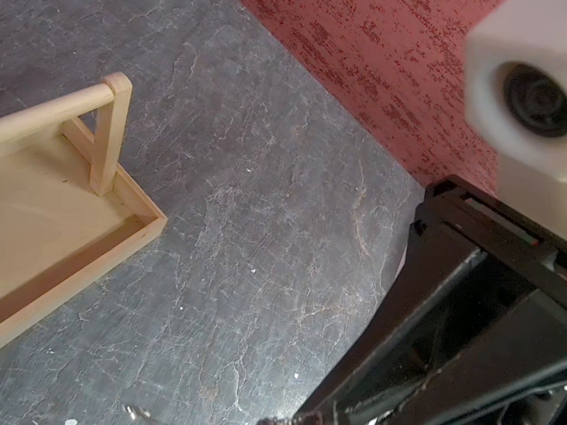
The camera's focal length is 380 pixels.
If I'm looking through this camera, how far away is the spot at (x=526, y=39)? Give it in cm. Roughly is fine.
about 7 cm

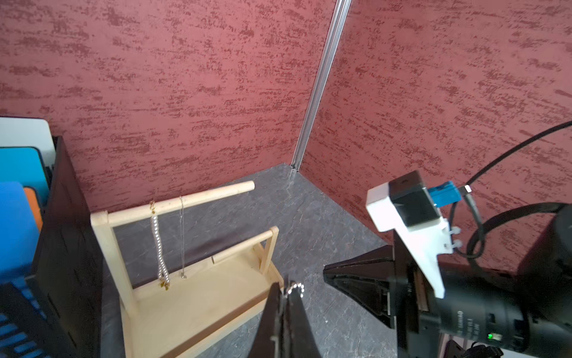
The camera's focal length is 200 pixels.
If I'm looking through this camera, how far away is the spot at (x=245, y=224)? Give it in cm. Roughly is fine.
about 63 cm

